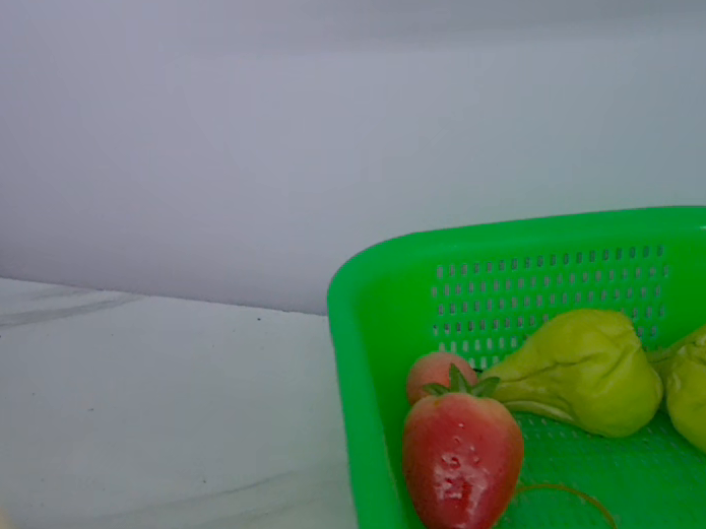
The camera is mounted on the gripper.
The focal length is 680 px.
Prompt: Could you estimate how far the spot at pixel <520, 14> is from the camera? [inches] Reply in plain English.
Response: The estimated depth of the spot at pixel <520, 14> from the camera is 17.5 in.

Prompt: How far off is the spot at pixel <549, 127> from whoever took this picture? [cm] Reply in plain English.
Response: In camera coordinates, the spot at pixel <549, 127> has a depth of 47.4 cm.

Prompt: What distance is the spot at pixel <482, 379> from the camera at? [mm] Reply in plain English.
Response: The spot at pixel <482, 379> lies at roughly 446 mm from the camera.

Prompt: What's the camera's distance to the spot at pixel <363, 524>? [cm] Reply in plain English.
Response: From where the picture was taken, the spot at pixel <363, 524> is about 27.5 cm away.

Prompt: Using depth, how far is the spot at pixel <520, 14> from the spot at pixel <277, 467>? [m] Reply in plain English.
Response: Taking depth into account, the spot at pixel <520, 14> and the spot at pixel <277, 467> are 0.293 m apart.

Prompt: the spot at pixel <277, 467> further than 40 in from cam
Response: no

